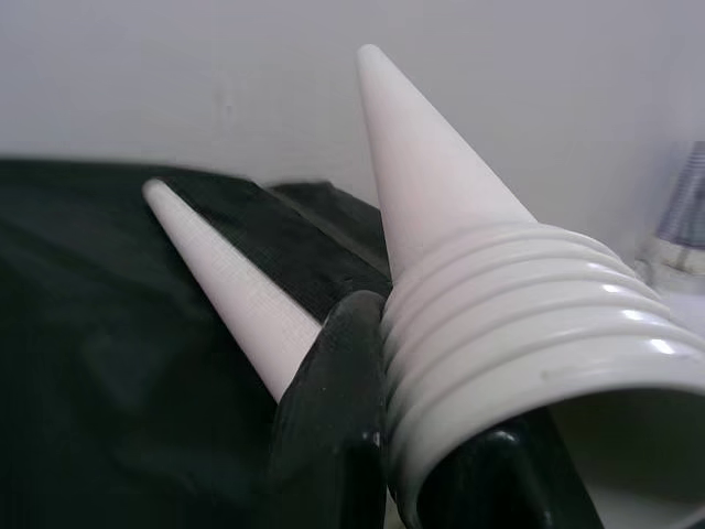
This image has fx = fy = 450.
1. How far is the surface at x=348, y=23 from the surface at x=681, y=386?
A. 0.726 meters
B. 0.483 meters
B
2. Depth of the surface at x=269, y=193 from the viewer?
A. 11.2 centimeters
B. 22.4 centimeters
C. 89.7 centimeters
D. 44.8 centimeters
D
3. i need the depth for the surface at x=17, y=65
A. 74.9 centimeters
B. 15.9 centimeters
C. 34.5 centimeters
C
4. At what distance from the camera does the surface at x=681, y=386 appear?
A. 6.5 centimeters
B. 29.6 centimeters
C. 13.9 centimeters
A
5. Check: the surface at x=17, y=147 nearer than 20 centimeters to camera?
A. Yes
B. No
B
